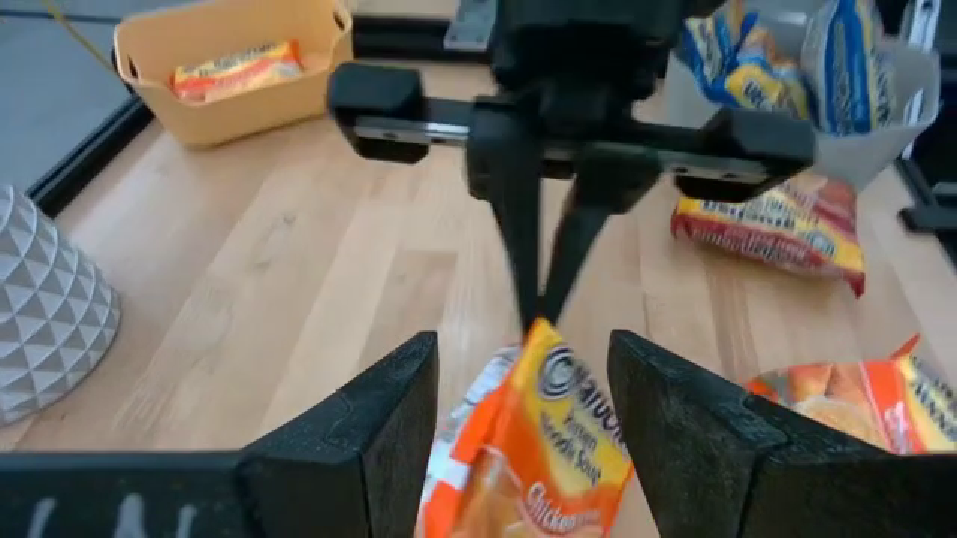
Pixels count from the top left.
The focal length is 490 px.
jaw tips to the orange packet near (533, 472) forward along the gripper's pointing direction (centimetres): 4
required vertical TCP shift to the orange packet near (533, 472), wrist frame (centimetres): 7 down
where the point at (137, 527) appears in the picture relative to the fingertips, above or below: below
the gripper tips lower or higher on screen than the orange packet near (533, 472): higher
